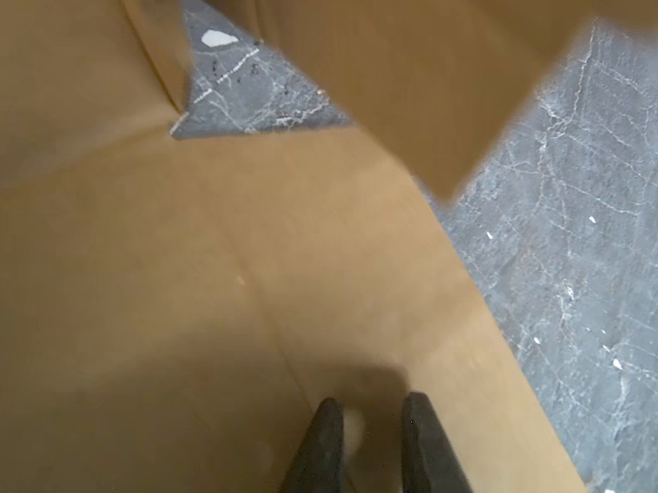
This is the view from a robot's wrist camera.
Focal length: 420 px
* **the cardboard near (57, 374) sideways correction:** left by 7 cm
